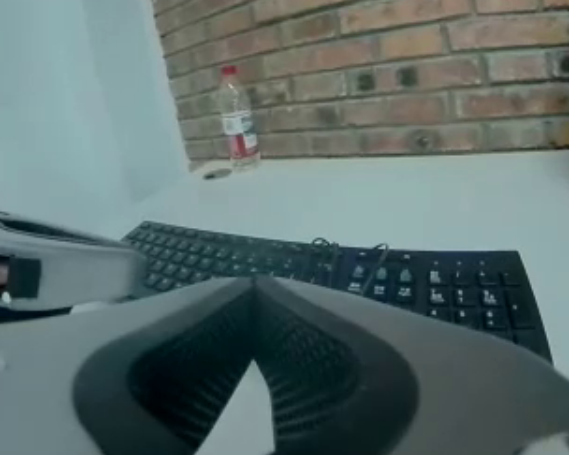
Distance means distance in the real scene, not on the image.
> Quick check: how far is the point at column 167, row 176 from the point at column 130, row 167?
Around 11.3 centimeters.
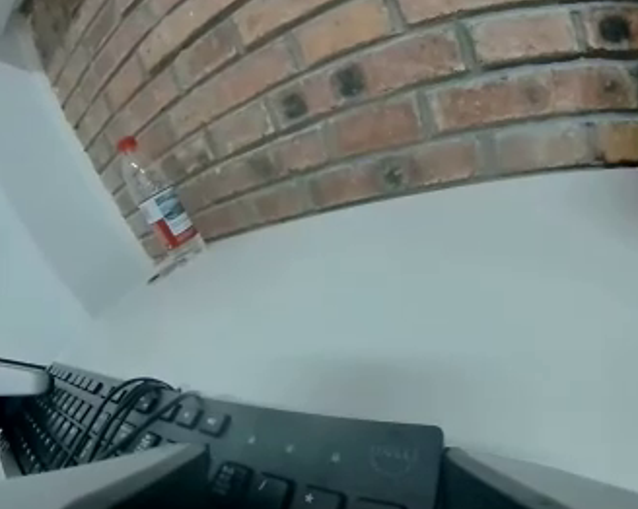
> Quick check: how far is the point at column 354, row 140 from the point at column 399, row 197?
Around 8.8 centimeters.
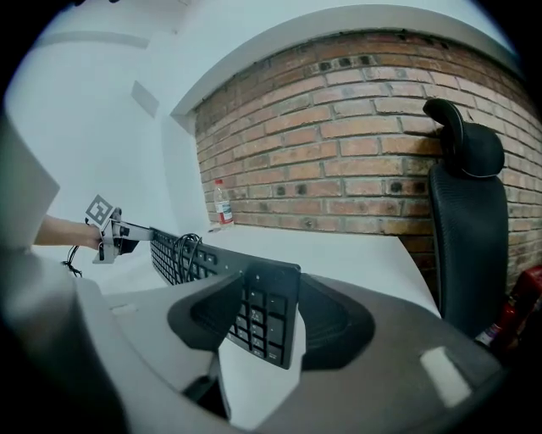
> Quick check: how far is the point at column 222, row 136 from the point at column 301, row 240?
Around 56.3 centimeters.
